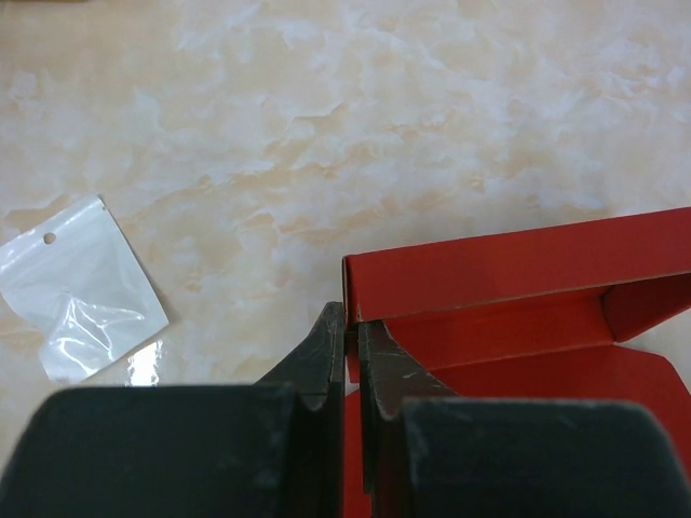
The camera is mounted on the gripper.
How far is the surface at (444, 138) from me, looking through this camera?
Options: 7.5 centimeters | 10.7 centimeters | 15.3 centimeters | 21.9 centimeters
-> 21.9 centimeters
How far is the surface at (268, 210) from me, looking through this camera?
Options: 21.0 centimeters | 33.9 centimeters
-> 21.0 centimeters
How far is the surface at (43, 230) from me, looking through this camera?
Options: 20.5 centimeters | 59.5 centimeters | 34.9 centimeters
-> 20.5 centimeters
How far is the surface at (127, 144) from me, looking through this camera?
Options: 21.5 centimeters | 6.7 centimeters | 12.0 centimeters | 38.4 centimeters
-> 21.5 centimeters
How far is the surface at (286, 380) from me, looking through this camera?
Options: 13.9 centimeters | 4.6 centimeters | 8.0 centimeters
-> 8.0 centimeters
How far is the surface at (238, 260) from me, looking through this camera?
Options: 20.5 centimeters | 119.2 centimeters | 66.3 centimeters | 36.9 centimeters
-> 20.5 centimeters
